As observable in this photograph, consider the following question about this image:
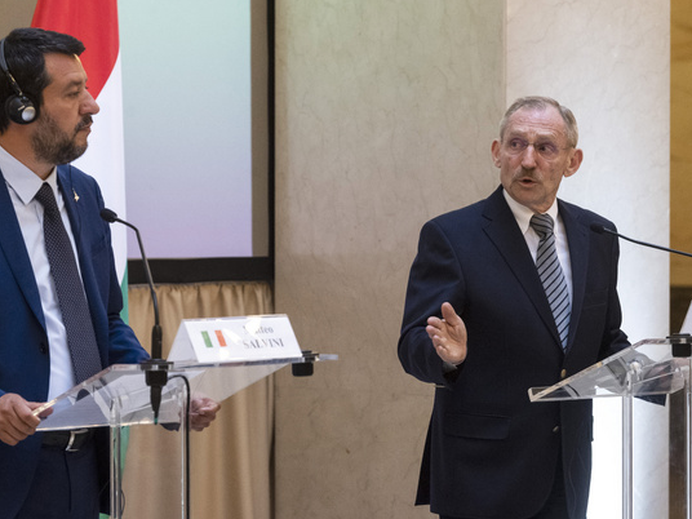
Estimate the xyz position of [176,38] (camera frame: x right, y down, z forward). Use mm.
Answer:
(-678, -884, 8787)

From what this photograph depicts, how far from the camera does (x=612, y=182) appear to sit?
8.35 metres

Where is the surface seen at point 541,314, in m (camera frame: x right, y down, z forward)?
(0.47, 0.13, 5.26)

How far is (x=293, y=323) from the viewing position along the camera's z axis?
9271 mm

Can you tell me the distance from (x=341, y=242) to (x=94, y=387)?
5.27m

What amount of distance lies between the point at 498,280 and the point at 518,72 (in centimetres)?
284

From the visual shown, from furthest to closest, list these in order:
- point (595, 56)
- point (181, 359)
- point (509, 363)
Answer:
point (595, 56)
point (509, 363)
point (181, 359)

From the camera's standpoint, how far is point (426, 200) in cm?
844

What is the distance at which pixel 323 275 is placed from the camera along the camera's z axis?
9109mm

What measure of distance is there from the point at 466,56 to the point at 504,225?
282 centimetres

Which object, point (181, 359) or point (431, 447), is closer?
point (181, 359)

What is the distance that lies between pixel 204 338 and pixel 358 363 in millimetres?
5244

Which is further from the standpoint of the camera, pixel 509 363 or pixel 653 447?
pixel 653 447

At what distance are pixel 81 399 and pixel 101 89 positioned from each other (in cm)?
363

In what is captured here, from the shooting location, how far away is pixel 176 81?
881 centimetres

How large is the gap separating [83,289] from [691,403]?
51.8 inches

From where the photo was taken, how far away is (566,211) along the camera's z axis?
5647 millimetres

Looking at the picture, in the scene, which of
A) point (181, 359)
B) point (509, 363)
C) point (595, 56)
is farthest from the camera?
point (595, 56)

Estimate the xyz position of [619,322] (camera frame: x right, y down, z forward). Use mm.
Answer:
(702, 161, 5677)

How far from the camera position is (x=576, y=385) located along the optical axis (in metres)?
4.54

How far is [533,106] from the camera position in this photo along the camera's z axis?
18.6 ft

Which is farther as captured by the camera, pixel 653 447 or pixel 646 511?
pixel 653 447

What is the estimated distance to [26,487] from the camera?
4392 mm
